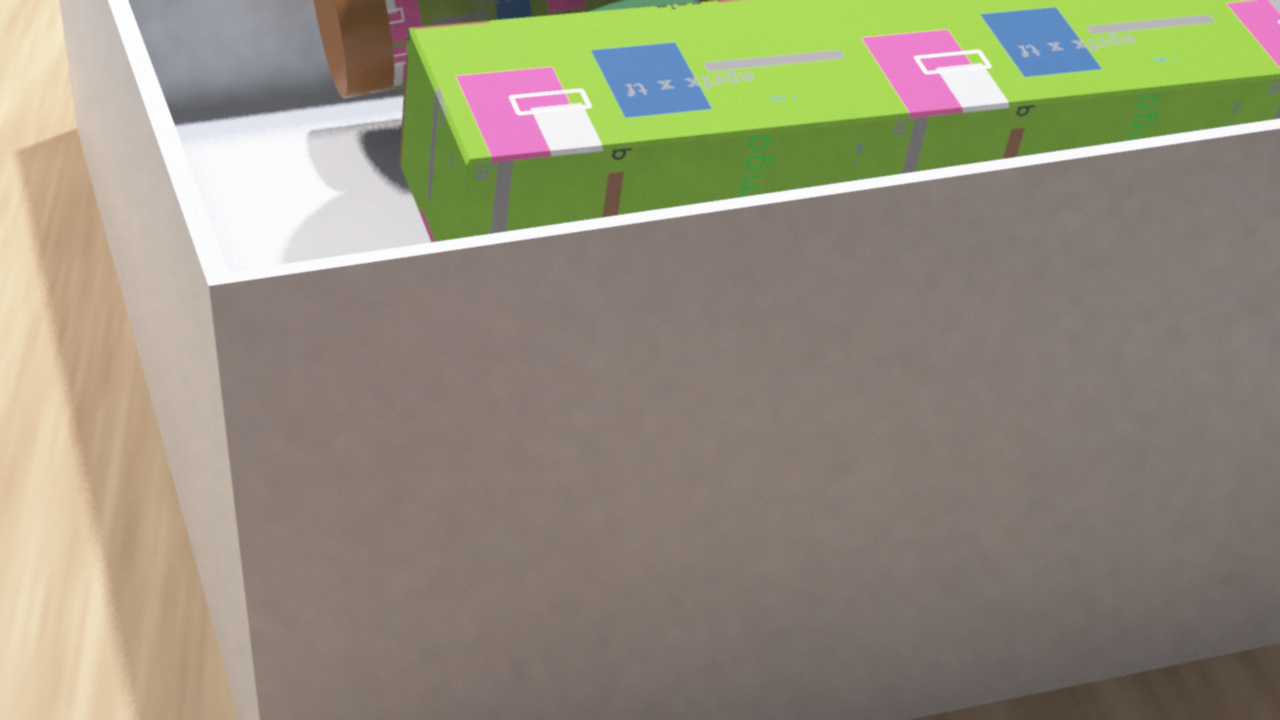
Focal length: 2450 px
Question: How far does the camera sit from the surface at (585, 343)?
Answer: 442 mm.

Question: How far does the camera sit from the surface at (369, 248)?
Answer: 712 mm.

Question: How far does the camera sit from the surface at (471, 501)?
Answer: 449 mm.

